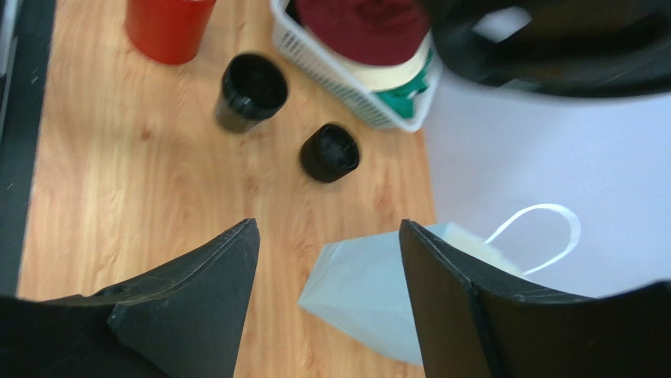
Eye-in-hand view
the red cup @ [169, 28] approach depth from the gripper tips (centimeters) = 36.5
end effector lateral offset to the red cup @ [169, 28] (centimeters) = left by 21.5
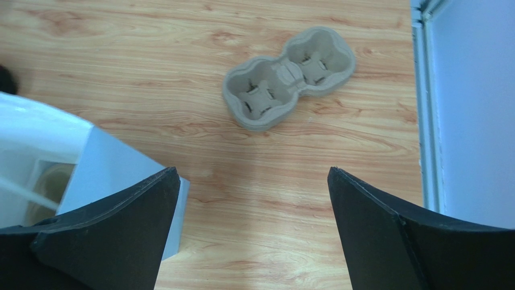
the grey pulp cup tray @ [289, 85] approach depth from the gripper tips (centimeters) = 24.0
end effector lateral offset to the grey pulp cup tray (centimeters) = right by 5.4
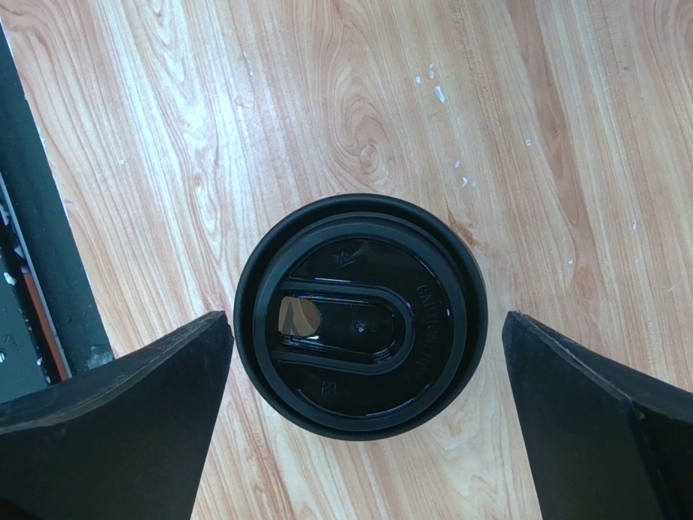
the lidded cup @ [360, 331] approach depth from the gripper tips (centimeters) = 0.6
end effector lateral offset to the lidded cup @ [360, 331] (centimeters) = left by 0.2
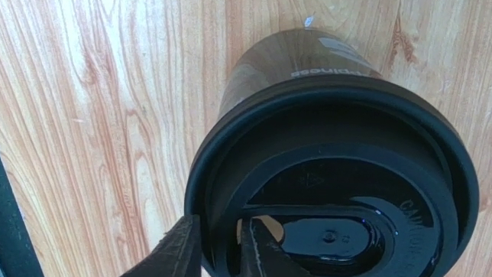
the takeout coffee cup @ [312, 85] approach depth from the gripper tips (centimeters) = 2.0
end effector lateral offset to the takeout coffee cup @ [312, 85] (centimeters) = right by 2.5
